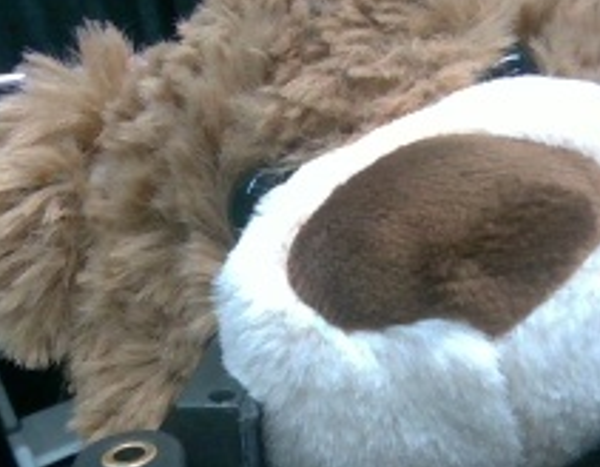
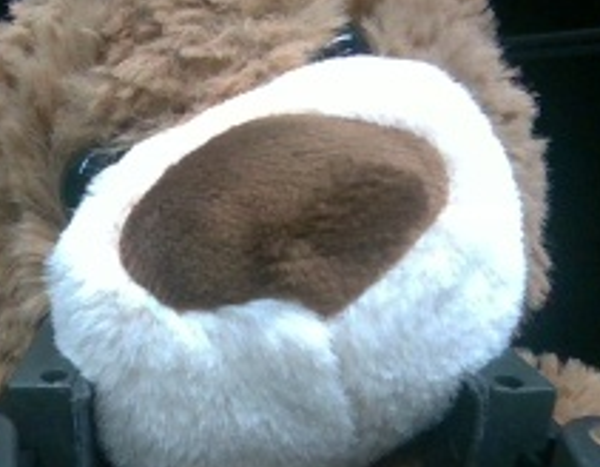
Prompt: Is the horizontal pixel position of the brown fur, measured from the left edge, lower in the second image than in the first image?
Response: yes

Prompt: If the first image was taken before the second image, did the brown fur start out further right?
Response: yes

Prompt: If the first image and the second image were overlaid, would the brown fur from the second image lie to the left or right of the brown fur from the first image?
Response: left

